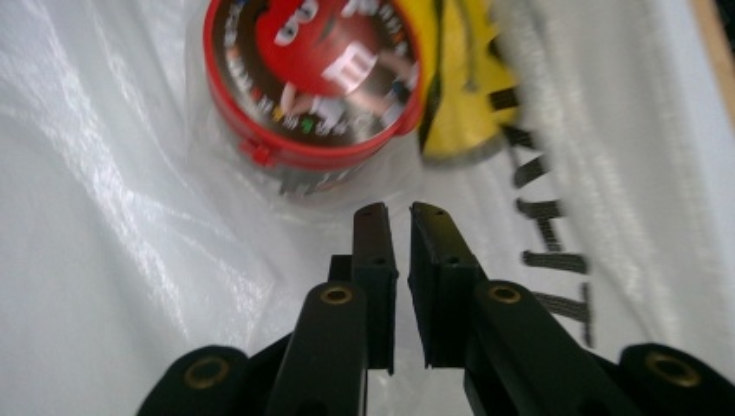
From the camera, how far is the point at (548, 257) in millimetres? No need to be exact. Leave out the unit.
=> 210
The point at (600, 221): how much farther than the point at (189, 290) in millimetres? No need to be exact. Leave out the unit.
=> 70
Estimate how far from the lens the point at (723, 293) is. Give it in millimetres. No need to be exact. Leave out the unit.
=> 248
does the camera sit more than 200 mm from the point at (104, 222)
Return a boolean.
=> false
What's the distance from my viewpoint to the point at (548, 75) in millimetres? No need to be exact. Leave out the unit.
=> 227
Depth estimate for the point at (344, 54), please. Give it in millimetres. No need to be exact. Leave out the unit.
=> 108
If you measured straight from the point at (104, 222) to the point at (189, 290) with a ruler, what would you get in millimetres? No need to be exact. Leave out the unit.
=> 42
